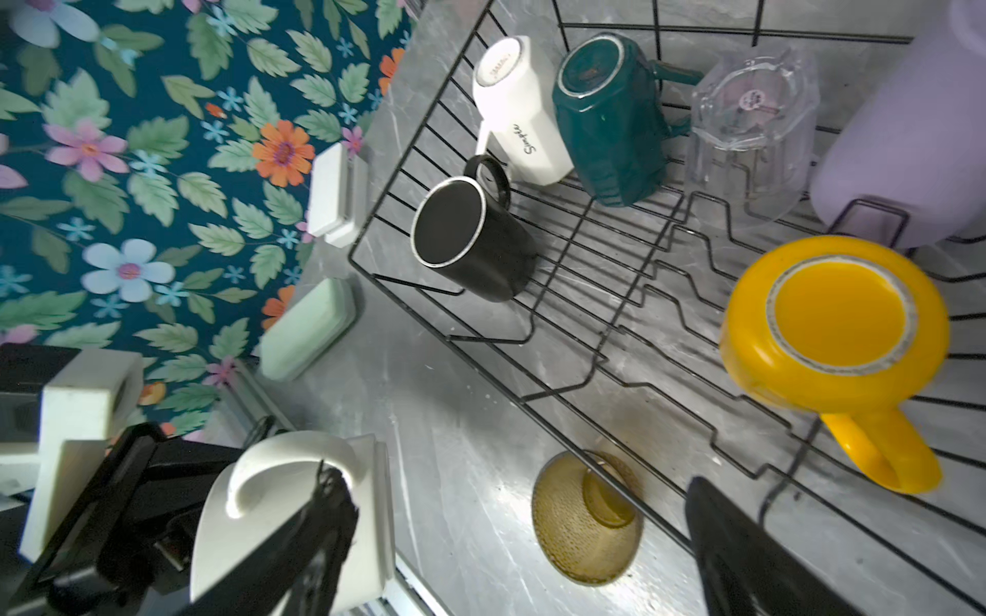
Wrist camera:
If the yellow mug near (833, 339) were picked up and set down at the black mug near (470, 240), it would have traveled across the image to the left.
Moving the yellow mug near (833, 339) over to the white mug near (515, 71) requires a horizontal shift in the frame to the left.
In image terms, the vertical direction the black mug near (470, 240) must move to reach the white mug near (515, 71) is up.
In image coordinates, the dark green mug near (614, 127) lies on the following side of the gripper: right.
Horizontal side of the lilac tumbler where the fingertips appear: left
